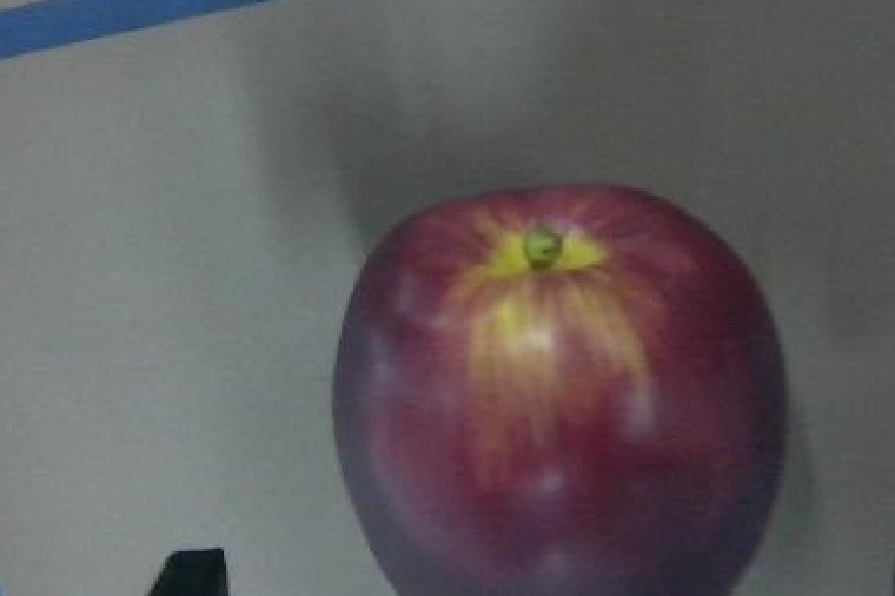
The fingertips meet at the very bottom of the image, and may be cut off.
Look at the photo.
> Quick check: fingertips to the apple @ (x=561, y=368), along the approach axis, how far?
1.8 cm
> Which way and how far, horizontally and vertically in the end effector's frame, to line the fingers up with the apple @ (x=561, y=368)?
0.2 cm to the right and 2.5 cm up
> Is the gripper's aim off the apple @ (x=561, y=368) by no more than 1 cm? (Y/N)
N
